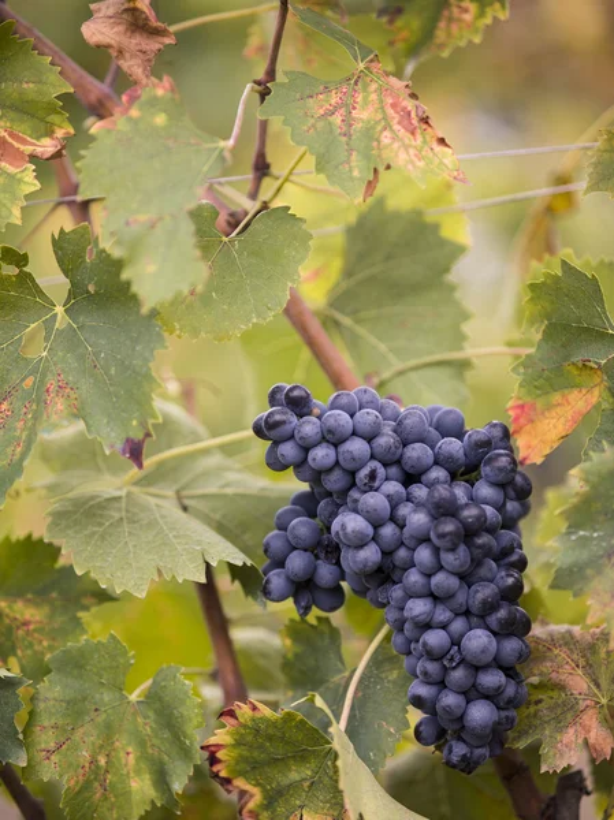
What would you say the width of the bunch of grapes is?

Roughly 11 centimetres.

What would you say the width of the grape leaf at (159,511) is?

Roughly 11 centimetres.

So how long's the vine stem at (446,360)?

Roughly 8 centimetres.

